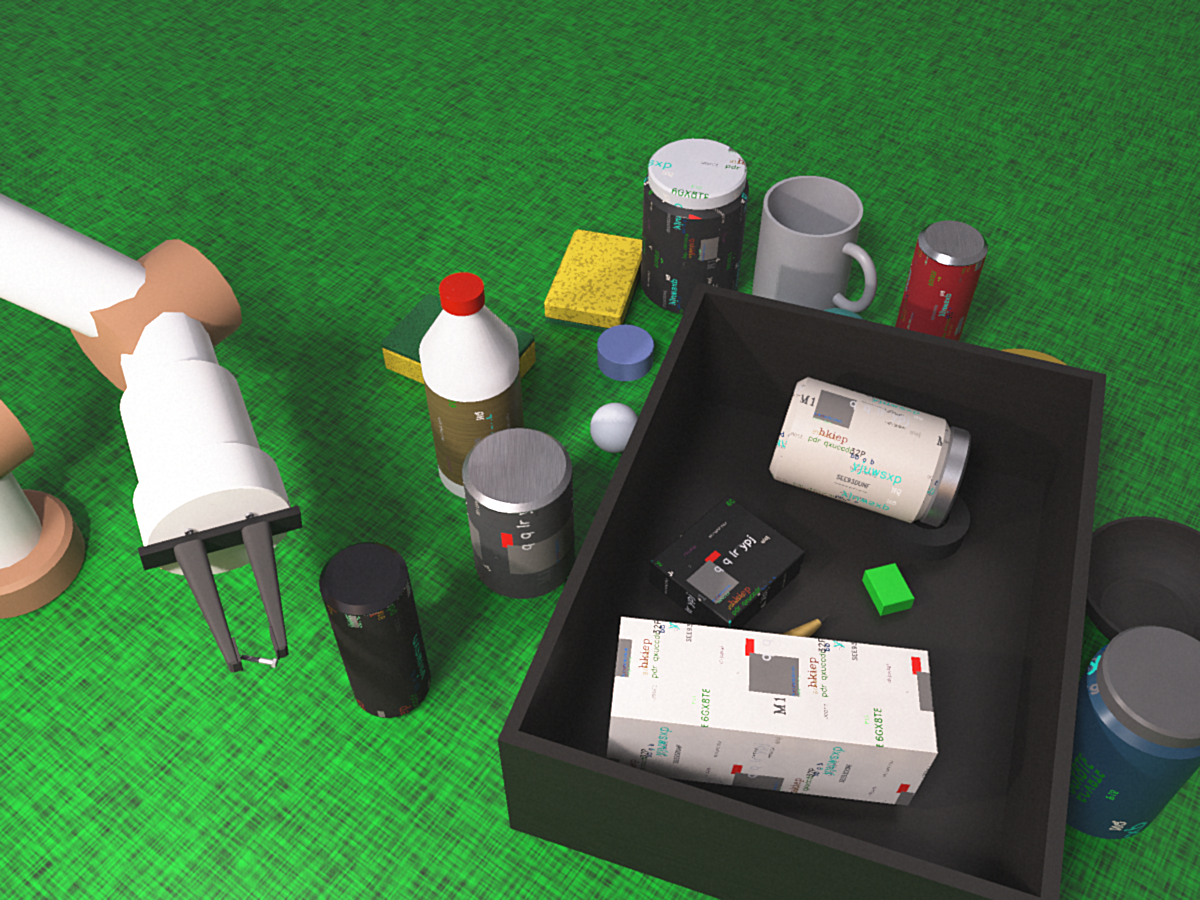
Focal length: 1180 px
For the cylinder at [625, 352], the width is 4.6 cm.
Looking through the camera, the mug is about 97.8 cm away.
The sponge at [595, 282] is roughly 7.2 cm across.
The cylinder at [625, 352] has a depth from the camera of 98.6 cm.
